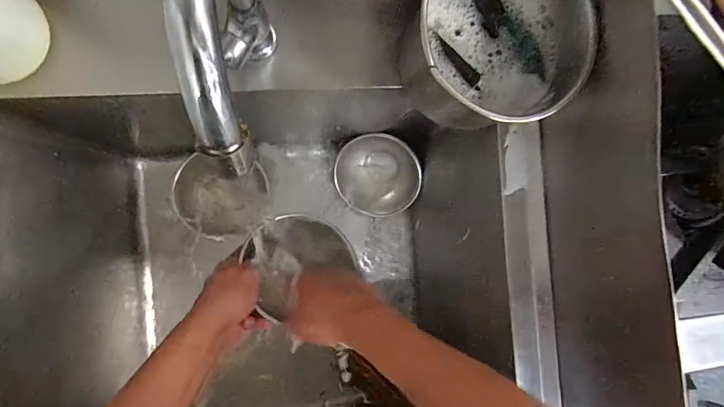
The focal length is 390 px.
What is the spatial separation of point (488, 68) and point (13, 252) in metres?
0.505

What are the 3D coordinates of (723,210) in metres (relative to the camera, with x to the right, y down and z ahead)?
(0.321, 0.006, 0.348)

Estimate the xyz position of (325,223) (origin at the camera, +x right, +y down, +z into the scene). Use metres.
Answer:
(-0.052, 0.029, 0.565)

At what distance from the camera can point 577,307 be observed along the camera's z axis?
1.307 feet

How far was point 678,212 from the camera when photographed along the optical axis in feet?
1.271

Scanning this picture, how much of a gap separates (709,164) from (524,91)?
17.5 centimetres

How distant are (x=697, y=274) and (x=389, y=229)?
18.46 inches

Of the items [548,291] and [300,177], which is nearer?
[548,291]

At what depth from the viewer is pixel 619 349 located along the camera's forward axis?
35.3 centimetres

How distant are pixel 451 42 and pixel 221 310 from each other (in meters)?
0.359

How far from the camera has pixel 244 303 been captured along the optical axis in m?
0.445

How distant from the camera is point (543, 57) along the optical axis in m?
0.379

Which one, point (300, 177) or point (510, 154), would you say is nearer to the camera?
point (510, 154)

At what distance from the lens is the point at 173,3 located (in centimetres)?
13.1

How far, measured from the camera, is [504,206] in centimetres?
43.8

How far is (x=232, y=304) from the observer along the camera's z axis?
43.4 centimetres

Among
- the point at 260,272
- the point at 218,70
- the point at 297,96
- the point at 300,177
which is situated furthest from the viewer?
the point at 300,177

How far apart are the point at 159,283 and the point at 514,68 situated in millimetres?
669

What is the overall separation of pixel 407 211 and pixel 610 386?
17.82 inches

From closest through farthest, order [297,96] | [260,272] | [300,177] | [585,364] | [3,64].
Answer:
1. [3,64]
2. [585,364]
3. [260,272]
4. [297,96]
5. [300,177]

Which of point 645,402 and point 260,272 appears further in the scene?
point 260,272

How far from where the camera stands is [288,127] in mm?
690

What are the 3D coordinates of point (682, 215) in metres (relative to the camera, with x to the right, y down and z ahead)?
(0.313, 0.011, 0.384)
